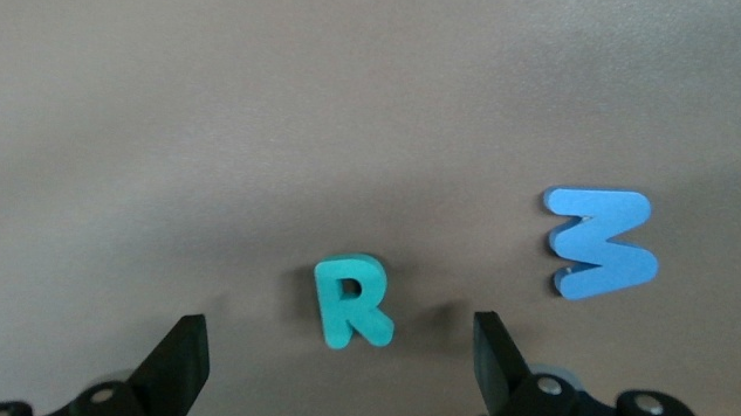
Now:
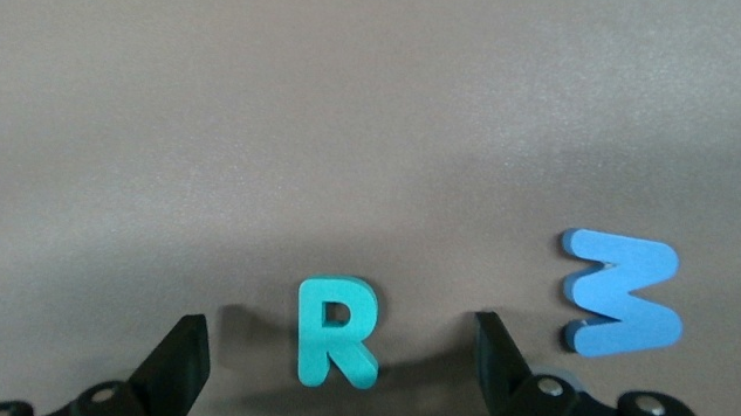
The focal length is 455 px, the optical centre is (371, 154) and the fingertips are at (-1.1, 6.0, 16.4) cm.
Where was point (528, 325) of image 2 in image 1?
[520, 277]
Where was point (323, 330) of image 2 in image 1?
[341, 302]
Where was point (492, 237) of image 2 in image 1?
[480, 202]
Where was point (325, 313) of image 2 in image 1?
[341, 288]
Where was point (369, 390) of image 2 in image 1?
[387, 345]
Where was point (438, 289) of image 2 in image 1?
[437, 252]
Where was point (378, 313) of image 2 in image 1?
[387, 283]
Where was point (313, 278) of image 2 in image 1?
[326, 260]
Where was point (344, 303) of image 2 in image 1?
[356, 278]
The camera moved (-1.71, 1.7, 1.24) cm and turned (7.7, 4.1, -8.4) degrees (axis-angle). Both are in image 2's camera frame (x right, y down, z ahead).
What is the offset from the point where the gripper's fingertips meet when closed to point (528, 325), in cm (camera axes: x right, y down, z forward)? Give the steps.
In image 1: (520, 277)
Lens distortion: small
Without the rotation = (520, 277) rotated by (-7.7, -4.1, 8.4) degrees = (467, 361)
Shift in x = 467 - 528 = -61 px
Pixels from centre = 467 - 371 = 96 px
Depth = (focal length * move right - pixels from centre * move ahead) / shift = (455 * (-1.71) - 96 * 1.24) / (-61) = (-778.05 - 119.04) / (-61) = -897.09 / (-61) = 14.7 cm
Right of the camera = (x - centre x) * depth / focal length = (528 - 371) * 14.7 / 455 = 5.1 cm
Down from the camera = (y - centre y) * depth / focal length = (325 - 154) * 14.7 / 455 = 5.5 cm
From the fingertips = (right, down, depth) - fingertips = (5.1, 5.5, 14.7) - (-1.1, 6.0, 16.4) = (6.2, -0.5, -1.7) cm
Between the fingers? no
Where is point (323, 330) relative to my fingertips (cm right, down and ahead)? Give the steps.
In image 1: (341, 302)
Lens distortion: small
Without the rotation = (341, 302) rotated by (-7.7, -4.1, 8.4) degrees = (278, 366)
Shift in x = 278 - 323 = -45 px
Pixels from centre = 278 - 371 = -93 px
Depth = (focal length * move right - pixels from centre * move ahead) / shift = (455 * (-1.71) - (-93) * 1.24) / (-45) = (-778.05 - (-115.32)) / (-45) = -662.73 / (-45) = 14.7 cm
Right of the camera = (x - centre x) * depth / focal length = (323 - 371) * 14.7 / 455 = -1.6 cm
Down from the camera = (y - centre y) * depth / focal length = (330 - 154) * 14.7 / 455 = 5.7 cm
From the fingertips = (right, down, depth) - fingertips = (-1.6, 5.7, 14.7) - (-1.1, 6.0, 16.4) = (-0.5, -0.3, -1.7) cm
Between the fingers? yes
